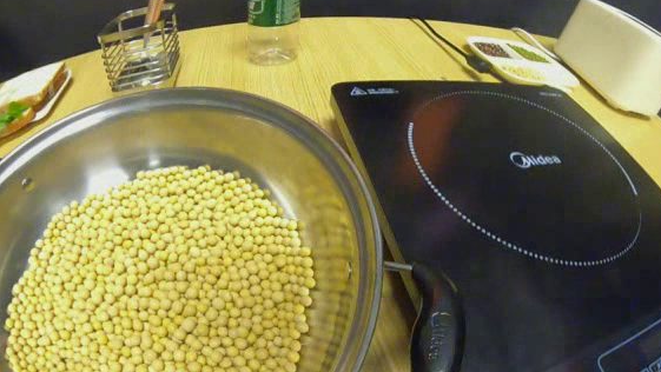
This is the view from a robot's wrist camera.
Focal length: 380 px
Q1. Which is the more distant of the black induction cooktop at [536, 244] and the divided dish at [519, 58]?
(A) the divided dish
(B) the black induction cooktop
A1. A

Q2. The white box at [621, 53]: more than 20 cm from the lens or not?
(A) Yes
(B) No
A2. A

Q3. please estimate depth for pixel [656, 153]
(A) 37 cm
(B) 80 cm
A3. A

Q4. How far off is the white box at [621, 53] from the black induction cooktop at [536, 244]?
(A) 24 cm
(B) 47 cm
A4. B

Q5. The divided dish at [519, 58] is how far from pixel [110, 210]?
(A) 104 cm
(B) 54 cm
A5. B

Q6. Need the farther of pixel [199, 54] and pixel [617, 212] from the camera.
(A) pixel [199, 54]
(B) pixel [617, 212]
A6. A

